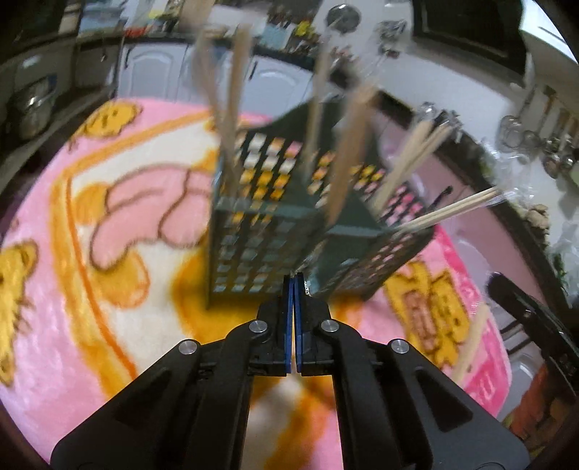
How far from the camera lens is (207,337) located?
0.494 feet

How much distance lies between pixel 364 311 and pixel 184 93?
148.0 centimetres

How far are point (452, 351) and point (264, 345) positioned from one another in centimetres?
30.8

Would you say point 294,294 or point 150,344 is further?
point 150,344

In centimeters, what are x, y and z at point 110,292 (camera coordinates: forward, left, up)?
(13.7, 15.0, -5.2)

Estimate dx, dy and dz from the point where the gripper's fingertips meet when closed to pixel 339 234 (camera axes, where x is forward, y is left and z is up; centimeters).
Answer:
(0.5, -3.1, 3.2)

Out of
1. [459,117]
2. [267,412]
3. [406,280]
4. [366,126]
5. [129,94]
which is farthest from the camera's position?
[129,94]

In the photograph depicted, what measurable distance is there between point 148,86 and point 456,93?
6.003 ft

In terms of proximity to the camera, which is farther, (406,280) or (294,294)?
(406,280)

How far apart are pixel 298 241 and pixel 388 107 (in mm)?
808

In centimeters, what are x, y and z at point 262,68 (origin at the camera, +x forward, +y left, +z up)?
(110.4, 16.8, 99.3)

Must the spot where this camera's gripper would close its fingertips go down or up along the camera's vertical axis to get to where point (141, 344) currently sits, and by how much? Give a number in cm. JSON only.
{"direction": "down", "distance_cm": 5.1}

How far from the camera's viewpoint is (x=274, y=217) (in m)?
0.114

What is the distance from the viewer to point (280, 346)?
0.231 feet

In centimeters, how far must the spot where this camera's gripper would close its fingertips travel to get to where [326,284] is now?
6.6

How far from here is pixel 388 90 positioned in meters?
1.282

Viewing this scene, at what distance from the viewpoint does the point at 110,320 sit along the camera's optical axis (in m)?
0.122

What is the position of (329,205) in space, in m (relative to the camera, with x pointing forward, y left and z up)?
(0.116, -0.021, 0.013)

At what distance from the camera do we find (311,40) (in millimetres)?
1315

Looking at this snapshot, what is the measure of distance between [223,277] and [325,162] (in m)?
0.121

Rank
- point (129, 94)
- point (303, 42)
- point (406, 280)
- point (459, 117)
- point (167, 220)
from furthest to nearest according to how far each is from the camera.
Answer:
point (303, 42), point (129, 94), point (459, 117), point (406, 280), point (167, 220)

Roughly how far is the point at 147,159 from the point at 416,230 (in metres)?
0.336

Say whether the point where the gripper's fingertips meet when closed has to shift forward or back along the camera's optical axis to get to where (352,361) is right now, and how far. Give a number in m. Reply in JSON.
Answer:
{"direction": "back", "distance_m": 0.072}

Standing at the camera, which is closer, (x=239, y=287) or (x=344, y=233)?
(x=344, y=233)

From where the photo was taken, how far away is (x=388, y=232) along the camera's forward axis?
14.4cm

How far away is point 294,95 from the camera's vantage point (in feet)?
4.218

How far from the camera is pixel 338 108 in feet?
0.481
